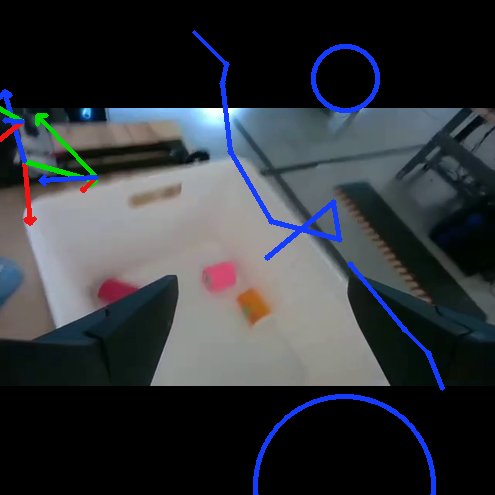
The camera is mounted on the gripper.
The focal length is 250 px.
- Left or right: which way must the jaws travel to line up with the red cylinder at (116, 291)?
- left
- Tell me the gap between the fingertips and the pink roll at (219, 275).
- 37.4 centimeters
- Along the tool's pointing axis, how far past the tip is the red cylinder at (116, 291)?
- 27.2 centimeters
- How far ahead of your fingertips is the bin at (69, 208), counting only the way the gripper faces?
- 19.9 centimeters
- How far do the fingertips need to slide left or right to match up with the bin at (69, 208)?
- left by 22.3 centimeters
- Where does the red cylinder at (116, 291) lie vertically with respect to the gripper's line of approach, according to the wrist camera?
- down by 16.2 centimeters
